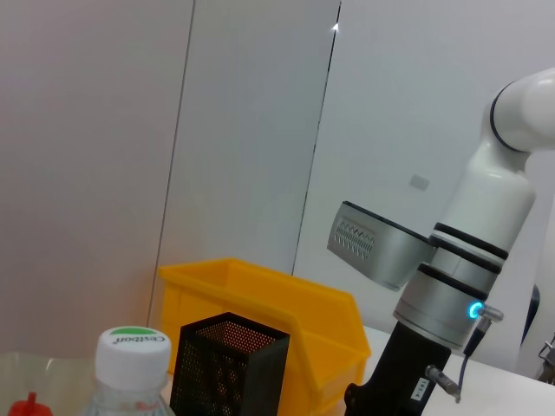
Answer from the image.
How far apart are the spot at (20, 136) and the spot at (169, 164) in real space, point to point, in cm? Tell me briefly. 19.3 cm
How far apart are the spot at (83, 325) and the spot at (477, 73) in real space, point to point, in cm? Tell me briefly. 70.9 cm
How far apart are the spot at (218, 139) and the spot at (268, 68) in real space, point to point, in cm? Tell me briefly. 15.1 cm
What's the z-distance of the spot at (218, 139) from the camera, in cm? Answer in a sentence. I'd say 68.8 cm.
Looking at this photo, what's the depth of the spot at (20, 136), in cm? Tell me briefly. 44.0 cm.
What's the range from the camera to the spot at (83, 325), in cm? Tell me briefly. Roughly 54.8 cm from the viewpoint.
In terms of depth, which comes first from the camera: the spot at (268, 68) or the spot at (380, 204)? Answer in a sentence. The spot at (268, 68) is nearer the lens.
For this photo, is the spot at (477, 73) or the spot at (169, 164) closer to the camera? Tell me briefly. Looks like the spot at (169, 164).
